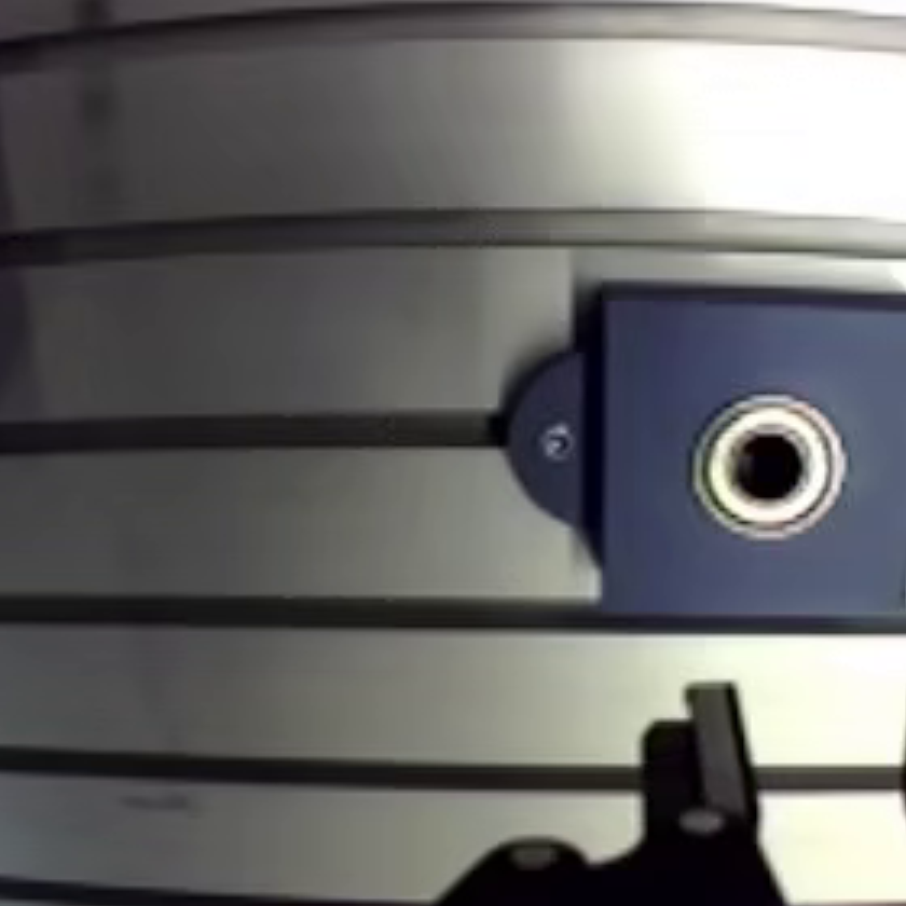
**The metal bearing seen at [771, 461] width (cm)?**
3.4 centimetres

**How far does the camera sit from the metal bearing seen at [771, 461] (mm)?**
281 millimetres

